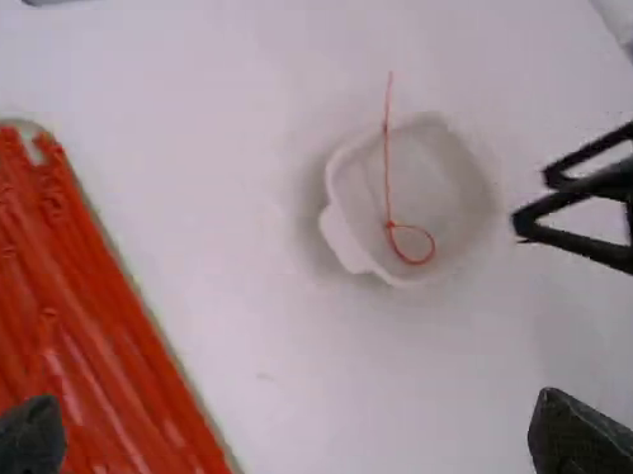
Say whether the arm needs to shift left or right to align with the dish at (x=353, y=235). right
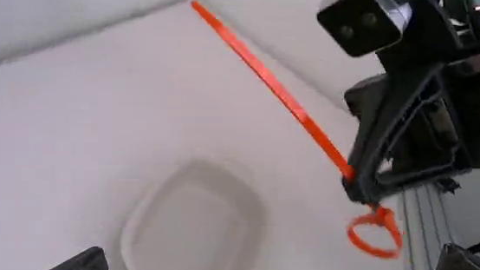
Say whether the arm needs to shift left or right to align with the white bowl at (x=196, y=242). left
